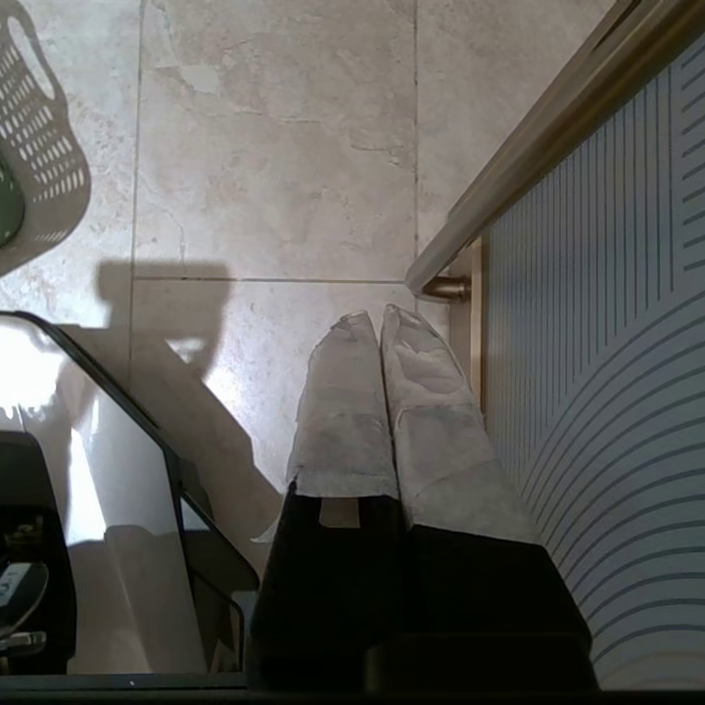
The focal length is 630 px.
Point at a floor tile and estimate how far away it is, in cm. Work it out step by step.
Location: (277, 79)
Edge pixels: (140, 136), (414, 140)
Apparent size = √((414 - 140)² + (140 - 136)²) = 274 px
Physical size ≈ 32.1 cm
Depth = focal length · physical size / apparent size = 630 · 32.1 / 274 = 73.8 cm
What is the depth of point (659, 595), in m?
0.313
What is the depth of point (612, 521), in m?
0.362
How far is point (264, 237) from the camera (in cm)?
73.2
